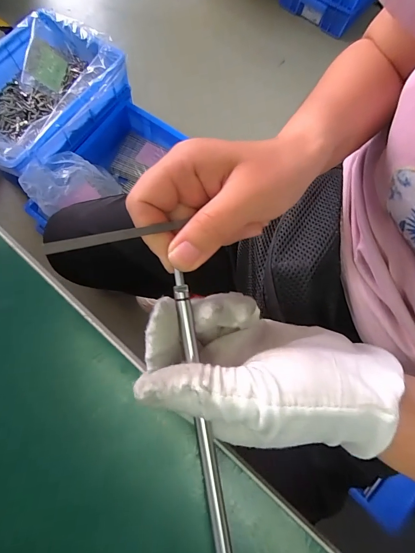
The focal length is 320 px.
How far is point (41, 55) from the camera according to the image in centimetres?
66.5

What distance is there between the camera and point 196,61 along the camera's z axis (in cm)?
126.5

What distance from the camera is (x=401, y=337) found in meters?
0.289

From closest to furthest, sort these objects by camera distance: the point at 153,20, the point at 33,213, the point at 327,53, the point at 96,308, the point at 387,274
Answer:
the point at 387,274 → the point at 96,308 → the point at 33,213 → the point at 153,20 → the point at 327,53

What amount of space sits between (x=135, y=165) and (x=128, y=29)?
0.683 meters

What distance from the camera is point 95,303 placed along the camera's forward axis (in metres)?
0.613

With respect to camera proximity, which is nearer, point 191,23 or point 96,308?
point 96,308

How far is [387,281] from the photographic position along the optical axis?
0.925 feet

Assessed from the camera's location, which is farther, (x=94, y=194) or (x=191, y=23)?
(x=191, y=23)

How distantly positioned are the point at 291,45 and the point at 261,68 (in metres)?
0.164

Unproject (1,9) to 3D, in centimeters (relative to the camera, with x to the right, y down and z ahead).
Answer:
(-76.2, -98.3, 98.1)

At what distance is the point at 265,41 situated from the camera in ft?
4.146

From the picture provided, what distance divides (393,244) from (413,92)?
11.1cm

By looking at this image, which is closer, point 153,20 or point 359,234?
point 359,234

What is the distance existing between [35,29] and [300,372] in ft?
3.100

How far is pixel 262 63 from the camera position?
135.4 centimetres

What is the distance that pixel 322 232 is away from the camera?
0.294 meters

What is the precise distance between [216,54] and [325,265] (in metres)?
1.370

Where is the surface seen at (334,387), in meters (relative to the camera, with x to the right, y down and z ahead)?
(0.055, 0.047, 0.153)

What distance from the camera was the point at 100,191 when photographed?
2.483ft

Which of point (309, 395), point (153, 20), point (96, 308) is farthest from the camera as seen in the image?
point (153, 20)

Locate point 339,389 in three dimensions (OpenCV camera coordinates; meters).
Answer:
(0.056, 0.048, 0.153)

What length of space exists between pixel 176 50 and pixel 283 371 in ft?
4.713
